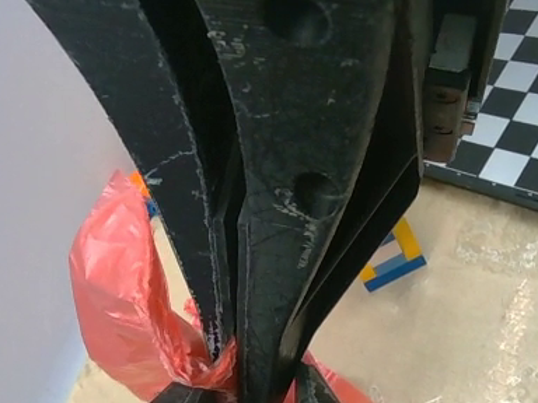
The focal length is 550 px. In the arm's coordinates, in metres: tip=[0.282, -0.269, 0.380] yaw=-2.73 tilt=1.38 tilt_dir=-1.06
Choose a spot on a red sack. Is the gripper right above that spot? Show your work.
Red sack: at (138, 339)
Where the gripper would land: (254, 374)
Gap right in the picture ≈ -0.027 m
Gap up in the picture ≈ 0.008 m
Picture right, in the arm's axes = (cos(yaw), sin(yaw)) = (cos(-2.73), sin(-2.73)) = (-0.916, -0.400)
Picture up, in the arm's axes = (-sin(yaw), cos(yaw)) = (0.400, -0.916)
Move = gap right × picture right + gap up × picture up = -0.027 × (-0.916, -0.400) + 0.008 × (0.400, -0.916) = (0.028, 0.003) m
New position = tip + move = (0.282, -0.269) + (0.028, 0.003) = (0.310, -0.266) m
Length of the move = √(0.028² + 0.003²) = 0.028 m
Lined up (within 0.02 m)? 0.028 ≥ 0.02, so no
